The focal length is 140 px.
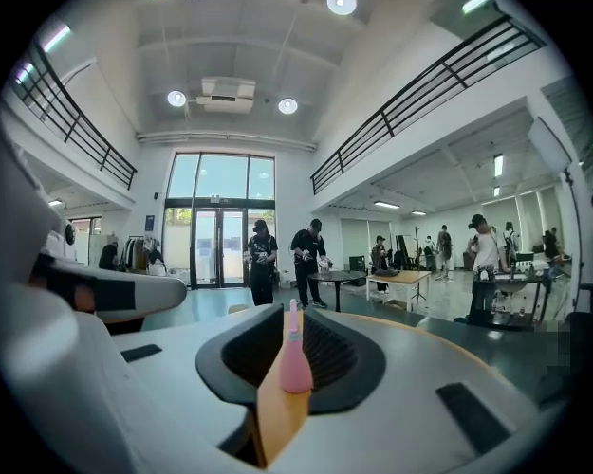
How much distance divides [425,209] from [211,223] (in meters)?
6.048

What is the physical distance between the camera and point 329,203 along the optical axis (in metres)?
3.040

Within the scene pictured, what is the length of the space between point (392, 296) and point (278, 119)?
503.6cm

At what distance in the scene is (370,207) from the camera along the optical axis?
383.1 centimetres

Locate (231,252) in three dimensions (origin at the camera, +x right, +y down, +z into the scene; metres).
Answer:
(-1.496, 0.363, 3.163)

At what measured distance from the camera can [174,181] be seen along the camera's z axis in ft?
9.120

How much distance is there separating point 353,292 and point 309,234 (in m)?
1.719

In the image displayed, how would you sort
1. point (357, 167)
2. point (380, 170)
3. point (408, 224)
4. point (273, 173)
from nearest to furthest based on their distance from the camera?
point (380, 170), point (357, 167), point (273, 173), point (408, 224)

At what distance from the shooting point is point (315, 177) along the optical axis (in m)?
3.588

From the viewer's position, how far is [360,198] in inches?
126.61

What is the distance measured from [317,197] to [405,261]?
3960mm

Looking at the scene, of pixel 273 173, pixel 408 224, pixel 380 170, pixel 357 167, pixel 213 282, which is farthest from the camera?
pixel 408 224

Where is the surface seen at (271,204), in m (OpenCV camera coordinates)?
(-0.617, -0.819, 3.517)

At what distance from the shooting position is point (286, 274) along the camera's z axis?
3.100 metres

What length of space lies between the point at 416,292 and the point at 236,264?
3.951 m

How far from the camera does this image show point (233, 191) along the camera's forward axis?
10.687 ft

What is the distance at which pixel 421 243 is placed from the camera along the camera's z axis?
12.956 feet

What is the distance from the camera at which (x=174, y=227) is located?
2.745 meters

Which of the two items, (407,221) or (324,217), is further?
(407,221)

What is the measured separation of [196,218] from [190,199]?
0.489 metres

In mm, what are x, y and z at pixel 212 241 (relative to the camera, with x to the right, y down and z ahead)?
(-1945, 98, 3041)

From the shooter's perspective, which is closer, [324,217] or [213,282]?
[213,282]
